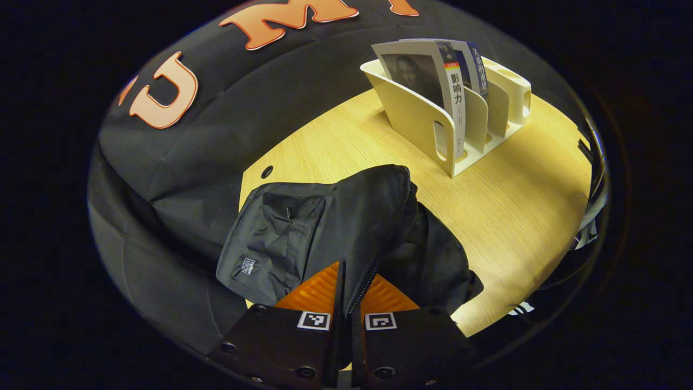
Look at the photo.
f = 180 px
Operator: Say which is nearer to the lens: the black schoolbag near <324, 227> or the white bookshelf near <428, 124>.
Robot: the white bookshelf
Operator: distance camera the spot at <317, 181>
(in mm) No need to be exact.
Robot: 408 millimeters
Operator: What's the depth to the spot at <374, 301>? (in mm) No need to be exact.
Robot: 83 millimeters
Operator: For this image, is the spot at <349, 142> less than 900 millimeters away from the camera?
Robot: yes
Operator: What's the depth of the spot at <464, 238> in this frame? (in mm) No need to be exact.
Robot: 207 millimeters
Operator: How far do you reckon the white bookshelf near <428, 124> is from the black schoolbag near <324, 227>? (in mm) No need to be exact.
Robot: 248 millimeters
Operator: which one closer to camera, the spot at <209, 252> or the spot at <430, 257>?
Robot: the spot at <430, 257>
